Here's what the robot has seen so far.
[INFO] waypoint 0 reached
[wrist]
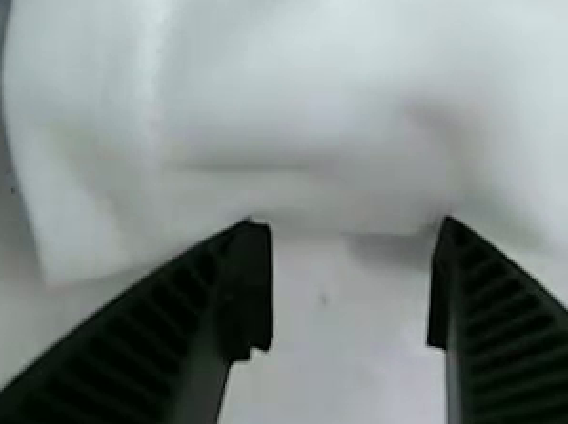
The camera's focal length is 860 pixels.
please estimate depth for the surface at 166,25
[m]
Approx. 0.135 meters.
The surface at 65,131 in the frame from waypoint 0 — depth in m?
Approx. 0.137 meters.
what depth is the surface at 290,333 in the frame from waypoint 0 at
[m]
Approx. 0.143 meters.
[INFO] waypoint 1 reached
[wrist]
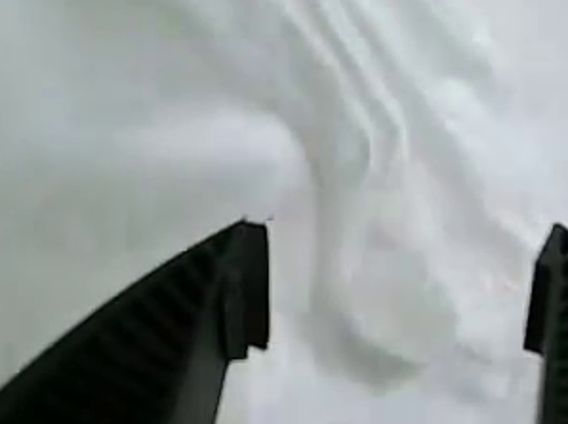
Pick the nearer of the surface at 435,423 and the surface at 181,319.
The surface at 181,319.
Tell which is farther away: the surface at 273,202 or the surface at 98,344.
The surface at 273,202.
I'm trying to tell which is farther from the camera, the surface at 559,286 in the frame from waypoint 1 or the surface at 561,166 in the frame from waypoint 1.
The surface at 561,166 in the frame from waypoint 1.
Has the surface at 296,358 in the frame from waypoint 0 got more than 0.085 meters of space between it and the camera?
Yes.
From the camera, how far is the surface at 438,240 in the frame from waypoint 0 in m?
Approx. 0.127 meters.
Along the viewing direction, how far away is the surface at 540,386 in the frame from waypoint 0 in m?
Approx. 0.106 meters.
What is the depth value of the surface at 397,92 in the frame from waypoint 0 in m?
Approx. 0.121 meters.
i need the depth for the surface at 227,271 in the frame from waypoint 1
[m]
Approx. 0.120 meters.
